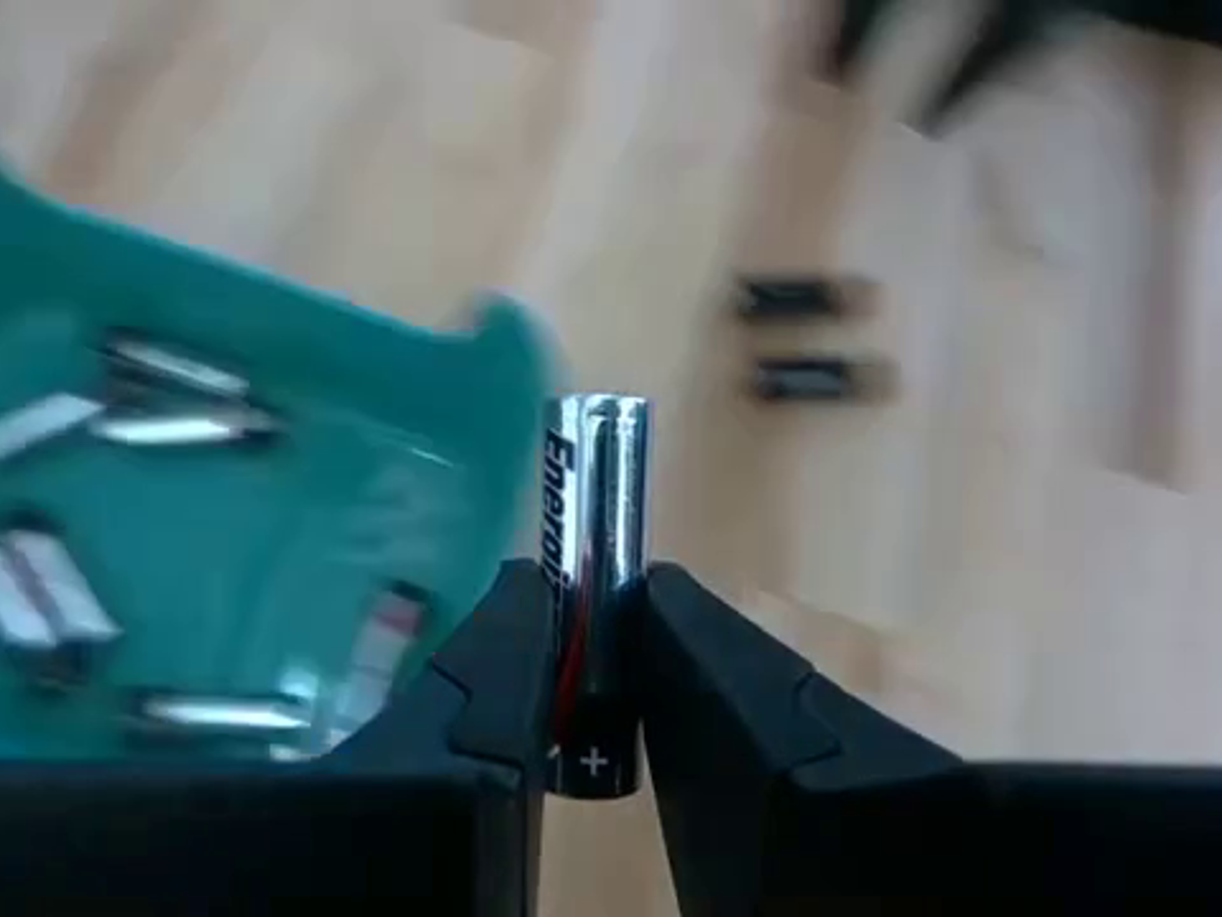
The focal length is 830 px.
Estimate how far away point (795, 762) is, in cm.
6.0
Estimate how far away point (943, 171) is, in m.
0.32
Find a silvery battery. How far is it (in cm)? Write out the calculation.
Position in the image: (596, 592)
Edges: (584, 798), (599, 394)
Size in the image = sqrt((599 - 584)**2 + (798 - 394)**2) = 404 px
True size ~ 4.6 cm
Depth = focal length * true size / size in the image = 830 * 4.6 / 404 = 9.5 cm
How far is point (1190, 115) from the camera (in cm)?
33.3
